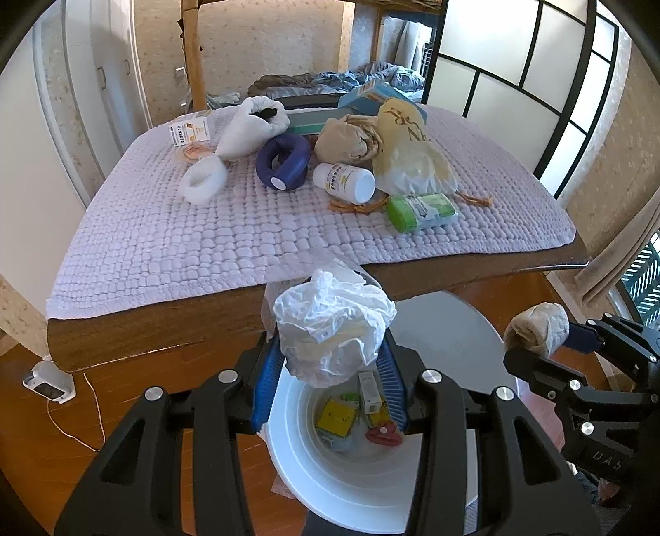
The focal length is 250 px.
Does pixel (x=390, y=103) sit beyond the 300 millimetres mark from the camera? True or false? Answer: False.
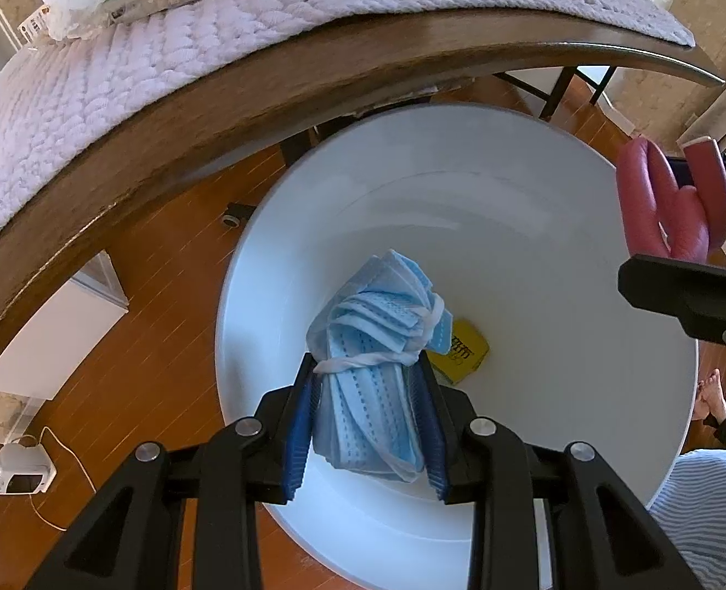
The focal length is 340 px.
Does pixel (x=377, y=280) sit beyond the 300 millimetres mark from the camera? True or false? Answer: False.
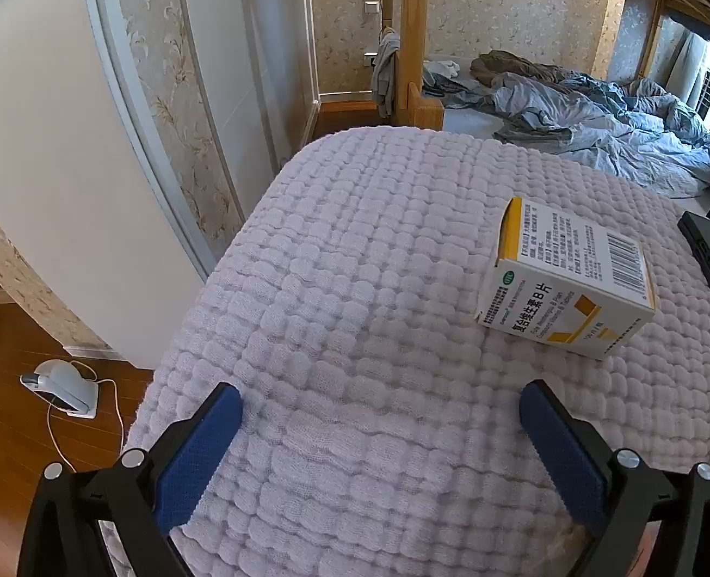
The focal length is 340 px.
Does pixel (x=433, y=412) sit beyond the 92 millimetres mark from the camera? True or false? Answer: True.
